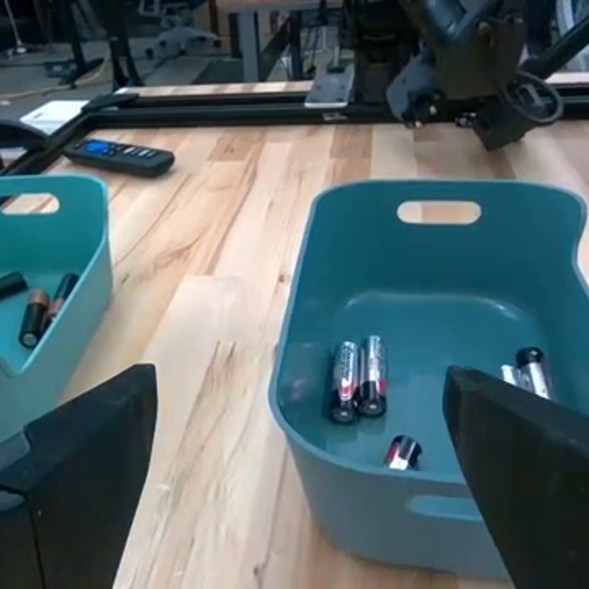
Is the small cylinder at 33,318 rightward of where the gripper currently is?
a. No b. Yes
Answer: a
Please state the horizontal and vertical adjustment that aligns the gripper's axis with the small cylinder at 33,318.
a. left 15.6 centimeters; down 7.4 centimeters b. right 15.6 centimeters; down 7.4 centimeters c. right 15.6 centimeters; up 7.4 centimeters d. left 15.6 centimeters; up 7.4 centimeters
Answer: a
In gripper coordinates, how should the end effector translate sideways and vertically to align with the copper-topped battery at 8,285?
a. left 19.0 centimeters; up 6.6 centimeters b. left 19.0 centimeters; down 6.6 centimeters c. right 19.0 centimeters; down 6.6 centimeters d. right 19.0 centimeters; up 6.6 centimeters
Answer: b
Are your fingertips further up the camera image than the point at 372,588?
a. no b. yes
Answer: b
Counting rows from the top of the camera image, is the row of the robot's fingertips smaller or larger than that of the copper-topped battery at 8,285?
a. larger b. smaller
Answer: a
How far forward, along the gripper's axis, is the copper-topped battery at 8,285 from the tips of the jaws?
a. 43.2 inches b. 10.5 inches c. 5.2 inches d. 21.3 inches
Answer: b
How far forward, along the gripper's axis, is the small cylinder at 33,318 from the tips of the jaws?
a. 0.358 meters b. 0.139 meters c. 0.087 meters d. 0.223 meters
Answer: d
